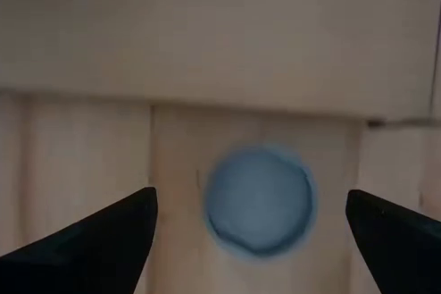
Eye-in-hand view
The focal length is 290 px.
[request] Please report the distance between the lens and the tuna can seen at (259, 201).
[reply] Roughly 17.0 centimeters.
